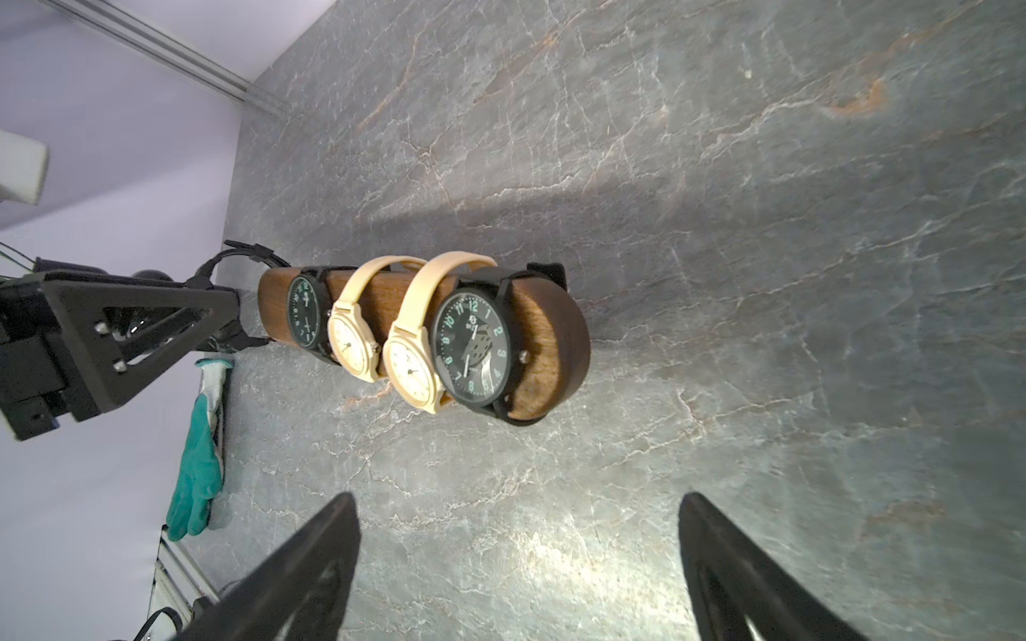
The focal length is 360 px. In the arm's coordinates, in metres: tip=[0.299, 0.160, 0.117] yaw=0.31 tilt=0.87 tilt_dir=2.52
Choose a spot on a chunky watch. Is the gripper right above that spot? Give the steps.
Chunky watch: at (407, 348)
Spot straight below the gripper: (637, 458)
Gap right in the image: about -0.062 m
Gap up in the image: about 0.046 m
Image right, in the arm's axes = (cos(yaw), sin(yaw)) = (cos(0.31), sin(0.31)) = (0.952, 0.305)
Image up, in the arm's axes = (-sin(yaw), cos(yaw)) = (-0.305, 0.952)
Move = gap right * image right + gap up * image up = -0.062 * (0.952, 0.305) + 0.046 * (-0.305, 0.952) = (-0.073, 0.025) m
Goal = tip + move = (0.299, 0.160) + (-0.073, 0.025) = (0.226, 0.185) m
Distance to move = sqrt((-0.073)^2 + 0.025^2) = 0.077 m
Lined up (within 0.02 m)? 0.077 >= 0.02, so no
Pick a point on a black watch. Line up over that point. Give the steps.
Black watch: at (308, 305)
Spot straight below the gripper: (637, 458)
Gap right in the image: about -0.151 m
Gap up in the image: about 0.073 m
Image right, in the arm's axes = (cos(yaw), sin(yaw)) = (cos(0.31), sin(0.31)) = (0.952, 0.305)
Image up, in the arm's axes = (-sin(yaw), cos(yaw)) = (-0.305, 0.952)
Move = gap right * image right + gap up * image up = -0.151 * (0.952, 0.305) + 0.073 * (-0.305, 0.952) = (-0.166, 0.023) m
Goal = tip + move = (0.299, 0.160) + (-0.166, 0.023) = (0.133, 0.183) m
Distance to move = sqrt((-0.166)^2 + 0.023^2) = 0.168 m
Lined up before moving (within 0.02 m)? 0.168 >= 0.02, so no
